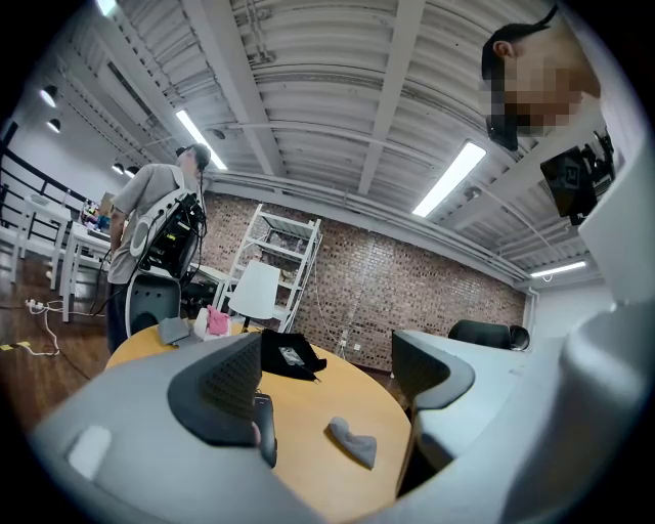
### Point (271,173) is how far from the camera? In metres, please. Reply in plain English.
The camera sees point (271,173) at a depth of 2.439 m.

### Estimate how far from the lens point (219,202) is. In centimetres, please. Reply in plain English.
Seen from the camera, point (219,202) lies at a depth of 306.0 cm.

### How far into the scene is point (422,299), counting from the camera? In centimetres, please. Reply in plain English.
Seen from the camera, point (422,299) lies at a depth of 248.3 cm.

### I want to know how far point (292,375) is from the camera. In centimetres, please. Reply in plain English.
From the viewpoint of this photo, point (292,375) is 50.6 cm away.

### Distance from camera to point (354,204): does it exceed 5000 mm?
No.

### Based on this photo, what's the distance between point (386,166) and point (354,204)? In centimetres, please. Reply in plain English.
The distance separating point (386,166) and point (354,204) is roughly 77.9 cm.

